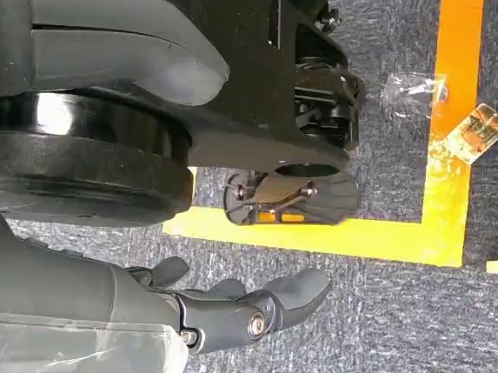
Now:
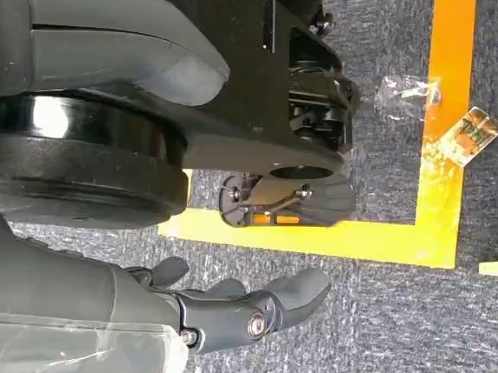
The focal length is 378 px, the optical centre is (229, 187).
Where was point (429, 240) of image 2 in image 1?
[436, 238]
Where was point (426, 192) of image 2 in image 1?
[432, 190]
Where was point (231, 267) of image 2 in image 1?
[236, 265]
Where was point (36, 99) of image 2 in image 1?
[40, 96]
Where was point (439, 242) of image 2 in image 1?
[446, 240]
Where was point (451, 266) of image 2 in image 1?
[458, 265]
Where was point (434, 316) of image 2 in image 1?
[440, 315]
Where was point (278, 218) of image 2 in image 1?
[283, 216]
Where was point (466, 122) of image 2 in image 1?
[473, 119]
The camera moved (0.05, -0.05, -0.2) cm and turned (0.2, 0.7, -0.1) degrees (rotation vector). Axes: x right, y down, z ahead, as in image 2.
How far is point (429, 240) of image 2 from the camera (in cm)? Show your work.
Match in image 1: (436, 238)
Lens distortion: small
Without the rotation = (436, 238) rotated by (-0.2, -0.7, 0.1) degrees = (430, 239)
Parallax in x = 430 - 429 = 1 px, too small to triangulate
Depth ~ 57.3 cm
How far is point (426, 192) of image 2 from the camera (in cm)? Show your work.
Match in image 1: (432, 190)
Lens distortion: small
Without the rotation = (432, 190) rotated by (-0.2, -0.7, 0.1) degrees = (426, 192)
Parallax in x = 426 - 426 = 0 px, too small to triangulate
Depth ~ 58.7 cm
